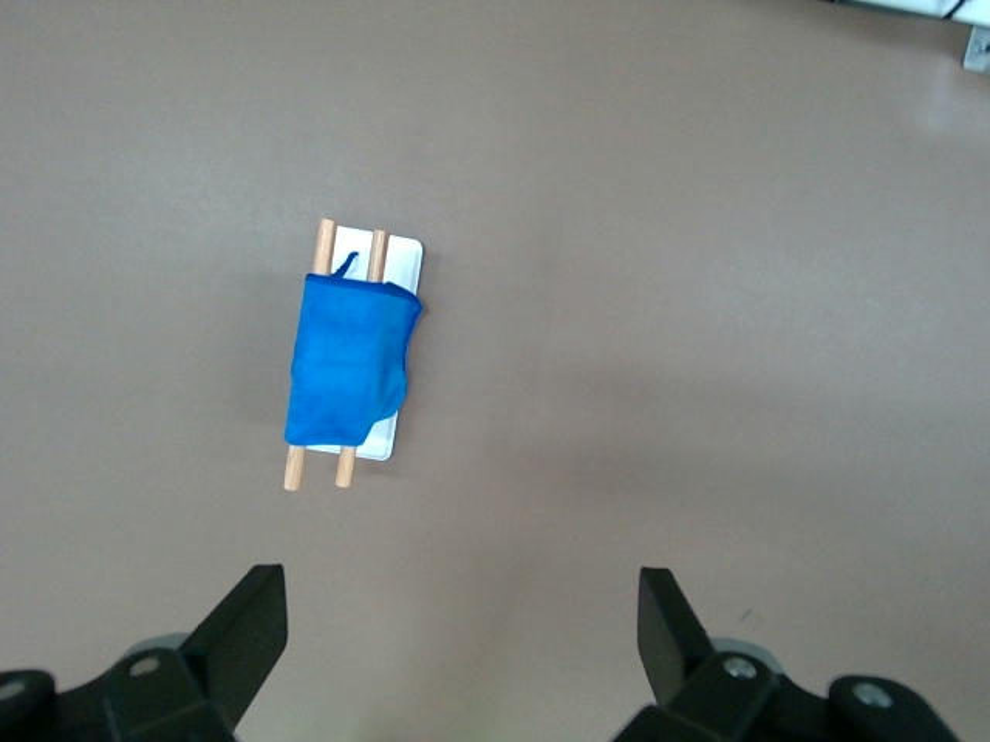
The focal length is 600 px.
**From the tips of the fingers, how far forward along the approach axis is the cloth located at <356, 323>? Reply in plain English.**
In the pointing direction, the distance still to close between the jaws and the cloth located at <356, 323> is 371mm.

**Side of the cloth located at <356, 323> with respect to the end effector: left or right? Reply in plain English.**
To line up with the cloth located at <356, 323>, the gripper must shift left.

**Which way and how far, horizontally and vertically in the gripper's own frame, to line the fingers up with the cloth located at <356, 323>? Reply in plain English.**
In the tool frame, pointing the fingers straight at the cloth located at <356, 323> calls for a shift of 116mm to the left and 77mm up.

